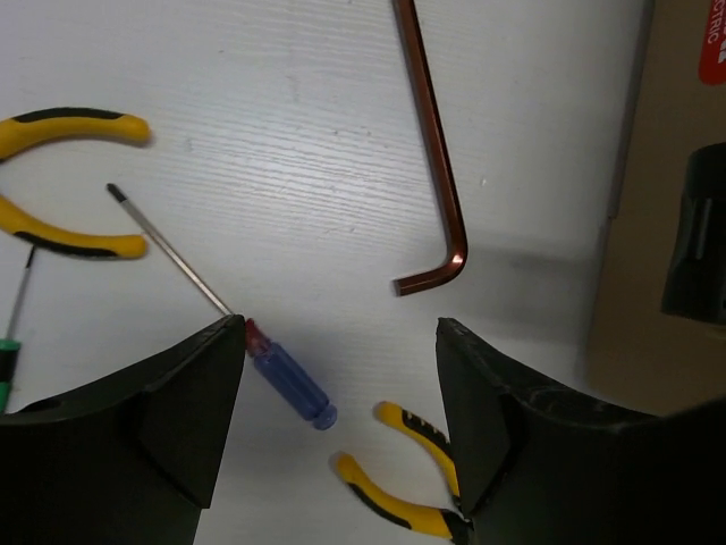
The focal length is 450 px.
In 3D, how far are the fingertips from the reddish L-shaped hex key near (437, 170)? Roughly is fine. Write numbers in words.

fourteen centimetres

In 3D, how far are the fingertips from the blue-handled screwdriver near (289, 385)? Roughly is fine. Write numbers in words.

ten centimetres

